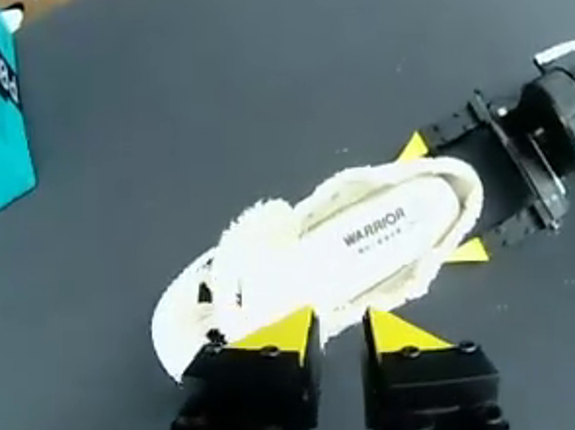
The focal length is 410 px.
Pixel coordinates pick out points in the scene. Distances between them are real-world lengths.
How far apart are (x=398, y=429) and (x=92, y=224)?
0.321 metres

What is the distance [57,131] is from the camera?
355mm

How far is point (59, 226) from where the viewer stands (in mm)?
328

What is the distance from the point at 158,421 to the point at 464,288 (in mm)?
266

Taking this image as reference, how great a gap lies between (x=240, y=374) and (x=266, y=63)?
1.111 feet

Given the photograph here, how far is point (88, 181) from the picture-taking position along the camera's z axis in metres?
0.339

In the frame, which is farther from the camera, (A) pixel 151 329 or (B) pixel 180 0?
(B) pixel 180 0

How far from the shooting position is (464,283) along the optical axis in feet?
1.021

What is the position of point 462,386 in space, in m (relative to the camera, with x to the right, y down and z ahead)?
(0.035, 0.037, 0.075)

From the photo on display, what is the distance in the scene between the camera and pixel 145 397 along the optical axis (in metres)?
0.289

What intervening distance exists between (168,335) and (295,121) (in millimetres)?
206

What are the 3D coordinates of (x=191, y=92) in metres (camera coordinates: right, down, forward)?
(-0.091, -0.111, 0.365)

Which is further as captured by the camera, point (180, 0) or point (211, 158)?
point (180, 0)

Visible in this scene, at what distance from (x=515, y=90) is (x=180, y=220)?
1.151 ft

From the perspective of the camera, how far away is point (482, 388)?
0.244 feet

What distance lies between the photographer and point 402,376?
7.9 centimetres

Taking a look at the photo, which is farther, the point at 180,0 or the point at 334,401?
the point at 180,0

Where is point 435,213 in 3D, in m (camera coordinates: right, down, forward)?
(0.113, 0.000, 0.304)

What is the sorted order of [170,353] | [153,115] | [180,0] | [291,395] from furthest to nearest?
[180,0] → [153,115] → [170,353] → [291,395]

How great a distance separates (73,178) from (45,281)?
0.096 meters

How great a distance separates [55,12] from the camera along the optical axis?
40.3cm

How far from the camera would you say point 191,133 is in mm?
352

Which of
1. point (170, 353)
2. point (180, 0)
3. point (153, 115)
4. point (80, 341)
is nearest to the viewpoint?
point (170, 353)
